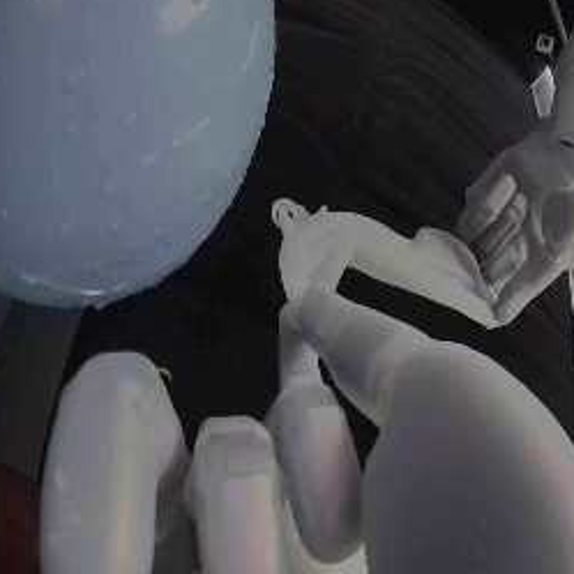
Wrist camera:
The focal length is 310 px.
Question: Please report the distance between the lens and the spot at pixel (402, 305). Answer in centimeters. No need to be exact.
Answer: 77cm

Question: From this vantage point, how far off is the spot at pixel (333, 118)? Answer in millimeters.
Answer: 1013mm

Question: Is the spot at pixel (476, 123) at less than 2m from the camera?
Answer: yes

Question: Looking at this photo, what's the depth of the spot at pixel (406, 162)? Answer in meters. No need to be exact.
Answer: 1.06m

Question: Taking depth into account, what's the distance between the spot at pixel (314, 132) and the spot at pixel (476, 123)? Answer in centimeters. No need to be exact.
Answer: 101cm

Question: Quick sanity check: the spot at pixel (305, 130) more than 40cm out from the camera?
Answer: yes

